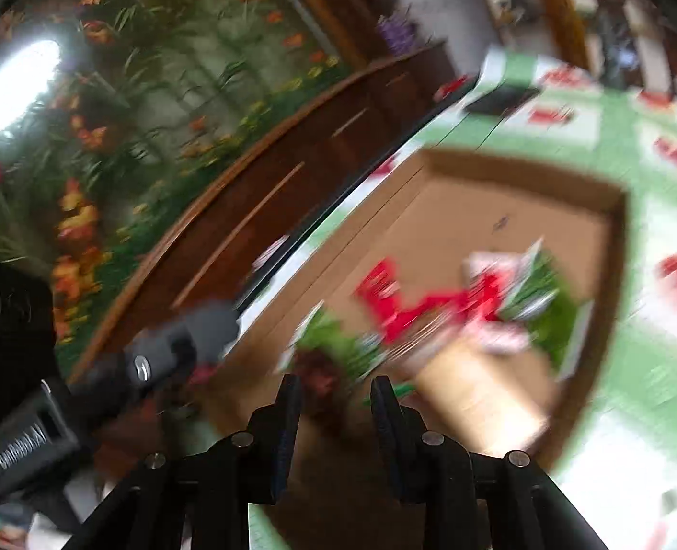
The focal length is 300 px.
Along the viewing direction, how far away is pixel 221,408?
[a] 30.4 in [b] 12.2 in [c] 19.3 in [d] 7.7 in
d

Please tell me the depth of pixel 249,353 as seen from the camera.
[a] 17.4 in [b] 8.5 in
b

If you measured straight from pixel 221,408 to pixel 249,353 with a ruler, what would you get?
[a] 2.0 in [b] 3.9 in
a

Need the closer of pixel 455,391 and pixel 90,226 to the camera.
[a] pixel 455,391 [b] pixel 90,226
a

How far are pixel 482,193 and pixel 455,391 from each other?
[a] 13.2 in [b] 44.7 in [c] 7.2 in [d] 24.3 in
c

Is pixel 285,411 or pixel 482,193 the nearer one?
[a] pixel 482,193 [b] pixel 285,411
b

How far is pixel 285,411 to pixel 90,203?
[a] 54.3 in [b] 37.4 in [c] 25.8 in [d] 78.8 in
b

